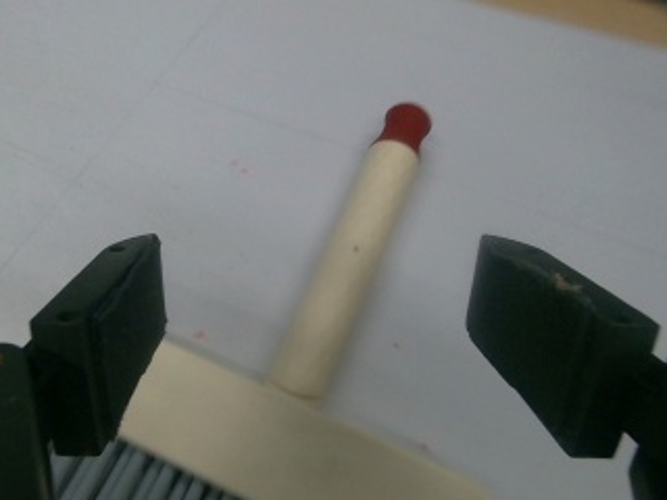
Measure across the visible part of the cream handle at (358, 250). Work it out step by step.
Real span ≈ 2.3 cm
Edge pixels: (328, 238), (382, 261)
Span in the image = √((382 - 328)² + (261 - 238)²) = 59 px
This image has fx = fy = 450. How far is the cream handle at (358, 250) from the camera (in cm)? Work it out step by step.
Distance from the camera = focal length × real span / span in the image = 450 × 2.3 / 59 = 17.5 cm
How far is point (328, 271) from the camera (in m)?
0.177
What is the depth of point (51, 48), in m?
0.234
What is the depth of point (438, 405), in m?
0.158
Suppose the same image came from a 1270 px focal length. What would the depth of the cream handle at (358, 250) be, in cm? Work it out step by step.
Distance from the camera = focal length × real span / span in the image = 1270 × 2.3 / 59 = 49.5 cm
